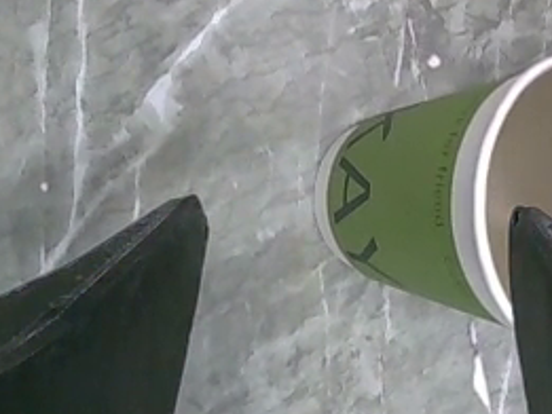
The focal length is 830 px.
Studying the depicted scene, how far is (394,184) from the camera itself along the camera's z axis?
0.259 m

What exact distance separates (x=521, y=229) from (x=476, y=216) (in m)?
0.079

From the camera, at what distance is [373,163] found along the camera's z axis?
0.905ft

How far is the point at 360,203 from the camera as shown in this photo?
28.1 centimetres

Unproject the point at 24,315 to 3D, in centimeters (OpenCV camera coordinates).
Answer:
(-2.7, 1.2, 9.7)

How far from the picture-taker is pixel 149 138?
0.940 feet

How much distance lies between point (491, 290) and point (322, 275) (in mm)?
109

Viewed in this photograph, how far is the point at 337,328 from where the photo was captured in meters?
0.325

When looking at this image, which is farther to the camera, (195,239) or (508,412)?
(508,412)

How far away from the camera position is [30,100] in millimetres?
268

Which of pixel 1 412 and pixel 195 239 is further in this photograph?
pixel 195 239

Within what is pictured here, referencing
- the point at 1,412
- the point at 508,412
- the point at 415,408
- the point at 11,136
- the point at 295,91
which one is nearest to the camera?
the point at 1,412

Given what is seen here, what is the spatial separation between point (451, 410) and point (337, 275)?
0.271 feet

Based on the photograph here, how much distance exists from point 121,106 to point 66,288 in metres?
0.184

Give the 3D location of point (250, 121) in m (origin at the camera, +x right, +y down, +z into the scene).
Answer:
(-0.009, -0.032, 0.303)

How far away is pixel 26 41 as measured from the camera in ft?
0.874

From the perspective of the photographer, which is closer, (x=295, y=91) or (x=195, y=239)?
(x=195, y=239)

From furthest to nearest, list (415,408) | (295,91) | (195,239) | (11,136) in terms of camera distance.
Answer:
(415,408)
(295,91)
(11,136)
(195,239)

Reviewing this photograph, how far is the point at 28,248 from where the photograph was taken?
0.270 metres

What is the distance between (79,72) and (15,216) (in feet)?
0.161

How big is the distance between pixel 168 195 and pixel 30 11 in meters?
0.074

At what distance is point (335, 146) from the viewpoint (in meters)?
0.313

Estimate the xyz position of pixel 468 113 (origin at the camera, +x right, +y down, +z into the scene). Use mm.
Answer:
(56, -27, 235)
